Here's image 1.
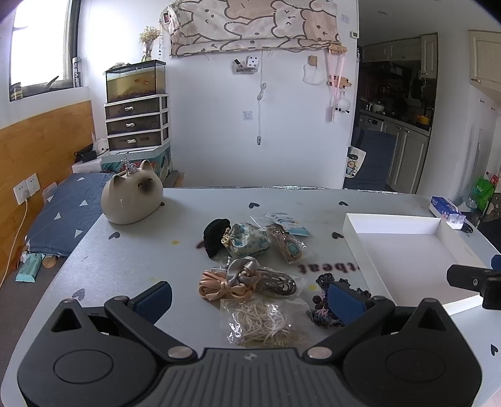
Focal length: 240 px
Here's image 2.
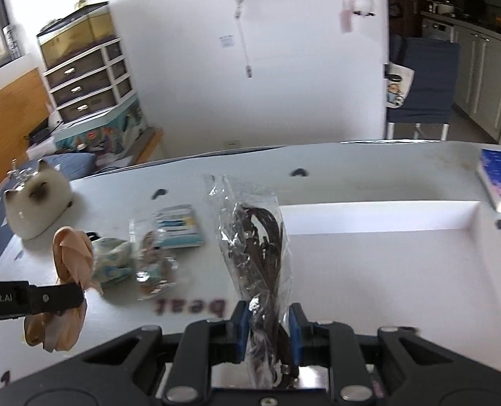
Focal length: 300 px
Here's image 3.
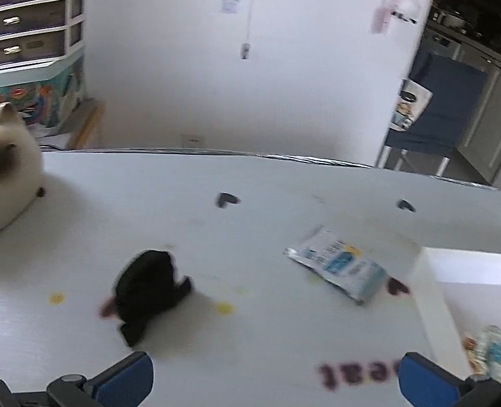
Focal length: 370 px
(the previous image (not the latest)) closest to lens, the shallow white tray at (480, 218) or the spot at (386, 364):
The spot at (386, 364).
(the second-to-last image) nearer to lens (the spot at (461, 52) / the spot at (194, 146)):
The spot at (194, 146).
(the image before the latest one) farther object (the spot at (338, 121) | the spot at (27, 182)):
The spot at (338, 121).
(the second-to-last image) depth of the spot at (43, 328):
155 mm.
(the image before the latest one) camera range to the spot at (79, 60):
972 mm.
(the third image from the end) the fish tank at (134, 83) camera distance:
1034 mm.
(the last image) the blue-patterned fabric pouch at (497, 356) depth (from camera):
261 mm.
